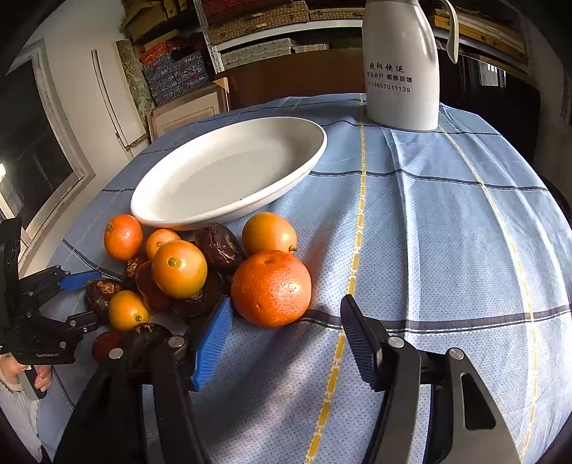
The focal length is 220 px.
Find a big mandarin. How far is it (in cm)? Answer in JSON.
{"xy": [271, 290], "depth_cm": 11.2}
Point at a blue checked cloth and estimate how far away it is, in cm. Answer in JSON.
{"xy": [447, 239], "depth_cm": 14.4}
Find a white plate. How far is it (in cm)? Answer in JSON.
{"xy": [237, 168], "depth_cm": 27.1}
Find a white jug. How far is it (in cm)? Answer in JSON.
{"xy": [396, 82], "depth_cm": 23.8}
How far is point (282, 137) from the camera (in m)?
0.296
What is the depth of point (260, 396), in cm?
10.1
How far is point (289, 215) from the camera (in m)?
0.197
